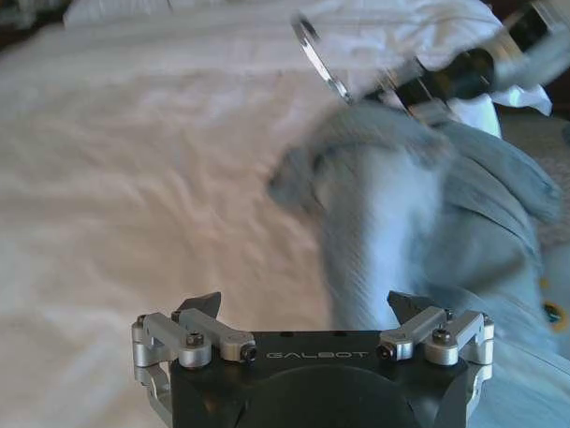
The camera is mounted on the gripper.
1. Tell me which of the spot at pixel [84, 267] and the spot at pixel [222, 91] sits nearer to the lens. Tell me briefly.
That's the spot at pixel [84, 267].
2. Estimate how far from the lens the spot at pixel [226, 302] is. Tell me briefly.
I'd estimate 0.606 meters.
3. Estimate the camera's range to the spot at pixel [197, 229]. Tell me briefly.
The spot at pixel [197, 229] sits about 0.740 meters away.
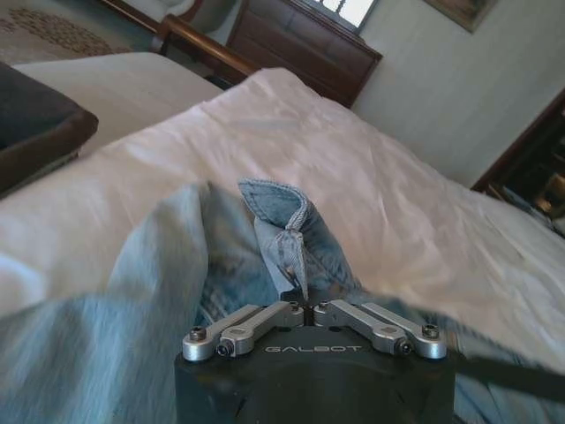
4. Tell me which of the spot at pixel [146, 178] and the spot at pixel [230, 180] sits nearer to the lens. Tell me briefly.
That's the spot at pixel [146, 178].
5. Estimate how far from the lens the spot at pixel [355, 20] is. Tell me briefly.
I'd estimate 3.009 meters.
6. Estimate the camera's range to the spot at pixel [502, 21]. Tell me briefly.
The spot at pixel [502, 21] sits about 2.896 meters away.
